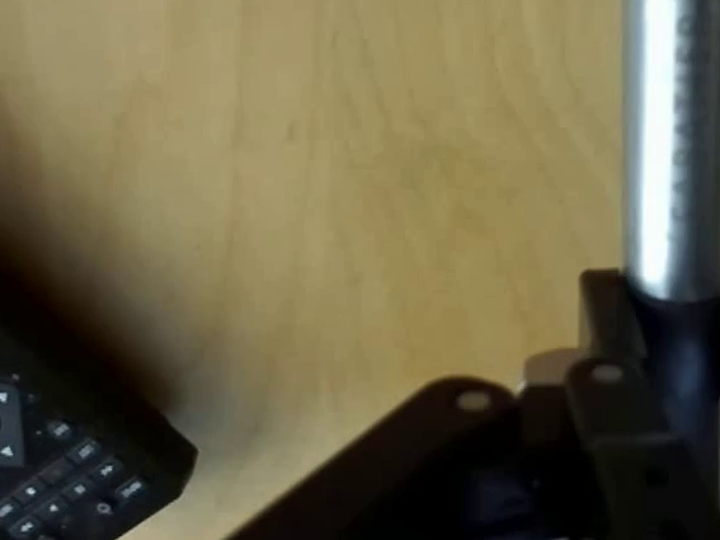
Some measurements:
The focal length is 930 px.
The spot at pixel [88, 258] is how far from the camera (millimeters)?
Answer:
264 mm.
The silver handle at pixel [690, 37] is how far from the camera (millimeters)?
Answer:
130 mm.
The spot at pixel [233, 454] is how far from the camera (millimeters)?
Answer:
287 mm.
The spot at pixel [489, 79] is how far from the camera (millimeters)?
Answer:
228 mm.
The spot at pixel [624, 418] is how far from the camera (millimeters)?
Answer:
113 mm.
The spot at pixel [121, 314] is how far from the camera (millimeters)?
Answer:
270 mm.
